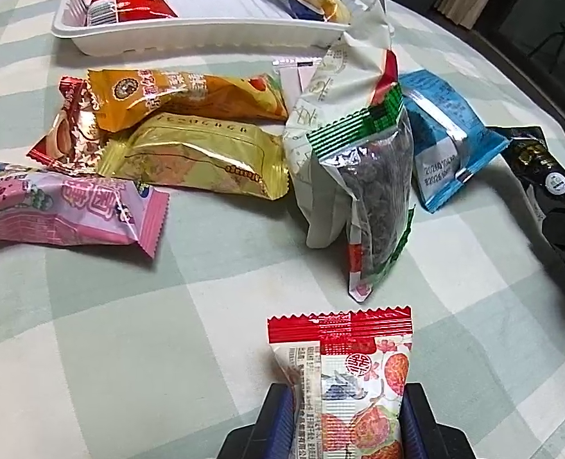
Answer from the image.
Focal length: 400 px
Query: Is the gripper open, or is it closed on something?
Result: The gripper is closed on a snack packet.
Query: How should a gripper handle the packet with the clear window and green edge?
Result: Grip gently, avoid crushing it
Query: Depth-wise, which is further back, the white ribbed plastic tray at pixel (203, 38) or the surface at (79, 283)?
Result: That would be the white ribbed plastic tray at pixel (203, 38).
Query: Is the surface at (279, 103) less than 50cm away from where the picture was taken?
Result: yep
Query: So how far away from us is the red-and-white strawberry-print snack packet at pixel (351, 417) in this picture (centimeters)?
Result: Maybe 10.4cm.
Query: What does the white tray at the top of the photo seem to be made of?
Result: Plastic
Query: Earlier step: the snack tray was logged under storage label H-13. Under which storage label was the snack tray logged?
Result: H-13
